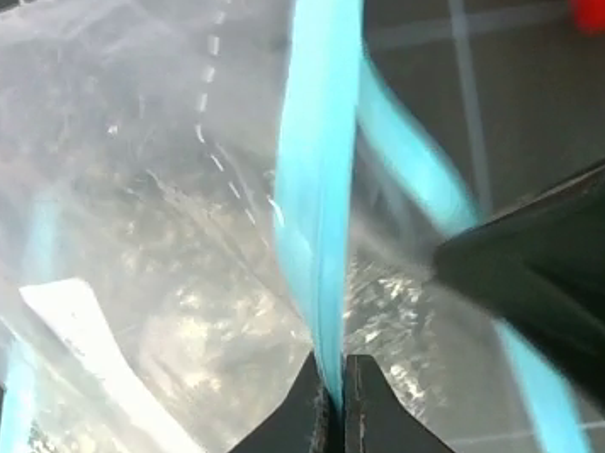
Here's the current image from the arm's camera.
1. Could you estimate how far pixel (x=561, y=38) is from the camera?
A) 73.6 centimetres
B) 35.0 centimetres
B) 35.0 centimetres
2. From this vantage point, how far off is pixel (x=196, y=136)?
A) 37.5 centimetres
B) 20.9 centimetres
A) 37.5 centimetres
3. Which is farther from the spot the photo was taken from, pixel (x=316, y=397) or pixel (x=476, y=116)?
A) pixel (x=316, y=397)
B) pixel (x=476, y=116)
B) pixel (x=476, y=116)
